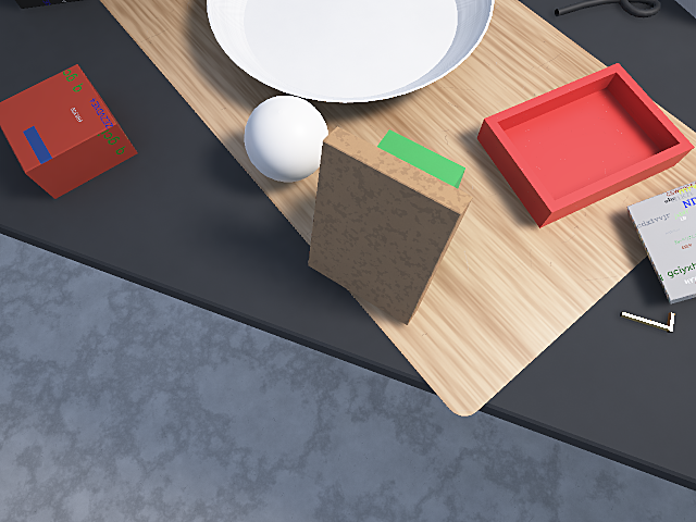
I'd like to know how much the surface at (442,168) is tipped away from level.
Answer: Approx. 0°.
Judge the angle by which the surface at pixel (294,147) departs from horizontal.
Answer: Approx. 49°.
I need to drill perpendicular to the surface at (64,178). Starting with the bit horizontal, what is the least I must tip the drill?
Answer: Approx. 0°.
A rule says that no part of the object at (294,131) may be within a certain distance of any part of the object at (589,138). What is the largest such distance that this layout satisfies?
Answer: Approx. 4.4 inches.
